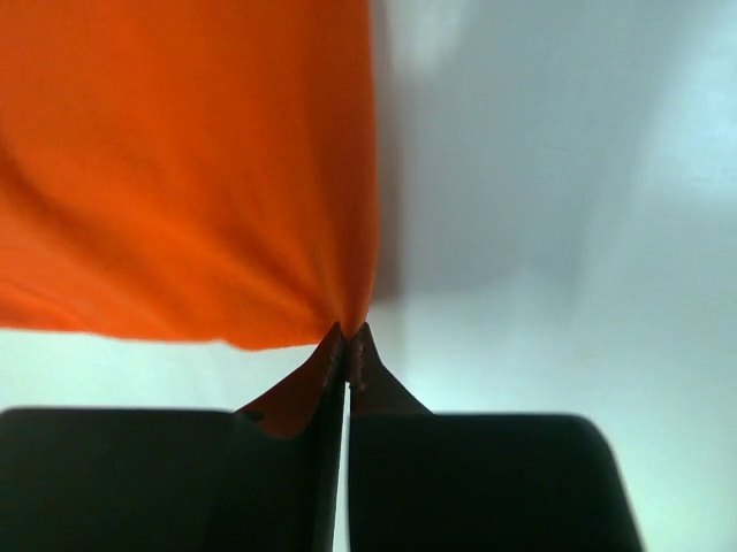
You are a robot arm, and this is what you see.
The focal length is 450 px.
(1) Is the orange shirt at <184, 173> less than 20 centimetres away from where the picture was taken?
Solution: yes
(2) Is pixel <455, 68> less than 22 centimetres away from where the picture was taken?
Solution: yes
(3) Is pixel <654, 422> less than 25 centimetres away from where the picture was taken?
Solution: yes
(4) Is pixel <98, 85> less than 5.8 centimetres away from where the picture was taken?
Solution: no
